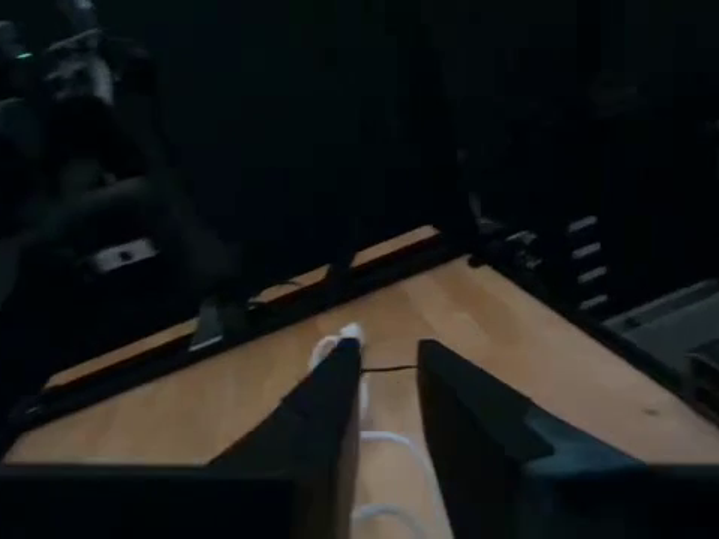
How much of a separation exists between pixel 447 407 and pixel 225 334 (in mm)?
671

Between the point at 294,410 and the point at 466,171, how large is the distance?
693 millimetres

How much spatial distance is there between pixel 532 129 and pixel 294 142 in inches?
14.31

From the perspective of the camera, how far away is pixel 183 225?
0.23 meters

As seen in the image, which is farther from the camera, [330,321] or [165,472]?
[330,321]

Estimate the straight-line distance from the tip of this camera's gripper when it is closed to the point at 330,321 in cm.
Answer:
58.3

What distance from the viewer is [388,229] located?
0.85m

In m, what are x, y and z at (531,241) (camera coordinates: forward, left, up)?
(0.773, -0.269, 0.043)

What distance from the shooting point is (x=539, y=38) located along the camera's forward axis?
27.40 inches

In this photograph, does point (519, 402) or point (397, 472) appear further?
point (397, 472)

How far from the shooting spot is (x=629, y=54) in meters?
0.82

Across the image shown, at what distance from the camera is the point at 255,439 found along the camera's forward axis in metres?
0.06

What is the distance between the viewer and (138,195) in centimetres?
21.6

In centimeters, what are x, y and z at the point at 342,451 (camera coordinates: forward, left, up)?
(6.2, 0.2, -2.3)

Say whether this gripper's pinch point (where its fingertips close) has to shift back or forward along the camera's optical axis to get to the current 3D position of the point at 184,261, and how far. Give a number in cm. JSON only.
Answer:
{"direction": "forward", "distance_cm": 12.4}

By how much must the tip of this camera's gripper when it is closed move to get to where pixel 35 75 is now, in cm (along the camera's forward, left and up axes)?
(15.8, 19.0, 13.1)

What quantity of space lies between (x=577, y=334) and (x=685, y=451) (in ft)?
0.54

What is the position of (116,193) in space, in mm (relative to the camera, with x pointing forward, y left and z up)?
(215, 110, 34)

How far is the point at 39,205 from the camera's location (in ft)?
0.78

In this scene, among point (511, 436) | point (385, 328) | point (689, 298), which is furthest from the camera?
point (689, 298)

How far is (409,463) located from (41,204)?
33.1cm

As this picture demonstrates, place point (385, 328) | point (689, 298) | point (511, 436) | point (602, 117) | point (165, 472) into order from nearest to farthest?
point (165, 472) < point (511, 436) < point (385, 328) < point (602, 117) < point (689, 298)

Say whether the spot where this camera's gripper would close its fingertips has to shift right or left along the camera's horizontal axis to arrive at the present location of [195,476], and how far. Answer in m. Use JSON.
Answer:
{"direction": "left", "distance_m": 0.017}

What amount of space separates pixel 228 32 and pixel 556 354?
0.62 m

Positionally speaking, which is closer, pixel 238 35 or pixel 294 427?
pixel 294 427

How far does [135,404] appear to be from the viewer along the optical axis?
2.114ft

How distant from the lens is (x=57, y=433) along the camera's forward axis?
63.8cm
